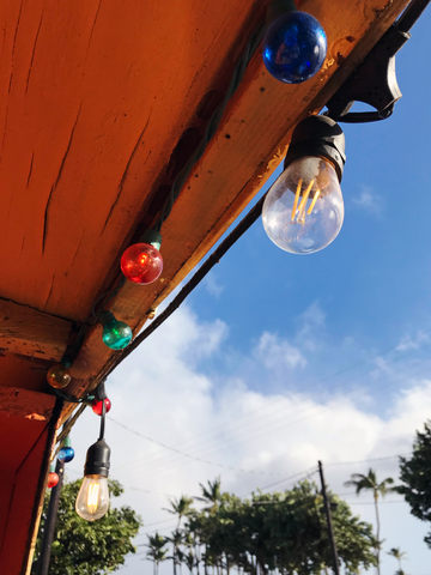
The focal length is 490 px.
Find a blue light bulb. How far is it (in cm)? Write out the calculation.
Pixel: (295, 47)
Endpoints: (285, 82), (304, 12)
Size in pixels = √((304 − 285)² + (82 − 12)²) = 73 px
Actual size ≈ 4.5 cm
Distance = focal length × actual size / size in pixels = 490 × 4.5 / 73 = 30.2 cm
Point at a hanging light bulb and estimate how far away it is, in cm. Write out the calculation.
Pixel: (308, 189)
Endpoints: (293, 253), (325, 116)
Size in pixels = √((325 − 293)² + (253 − 116)²) = 141 px
Actual size ≈ 11.0 cm
Distance = focal length × actual size / size in pixels = 490 × 11.0 / 141 = 38.2 cm
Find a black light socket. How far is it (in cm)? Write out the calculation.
Pixel: (319, 143)
Endpoints: (292, 135), (345, 147)
Size in pixels = √((345 − 292)² + (147 − 135)²) = 54 px
Actual size ≈ 4.3 cm
Distance = focal length × actual size / size in pixels = 490 × 4.3 / 54 = 39.0 cm
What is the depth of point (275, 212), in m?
0.40
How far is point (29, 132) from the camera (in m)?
0.52
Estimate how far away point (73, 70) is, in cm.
46.6
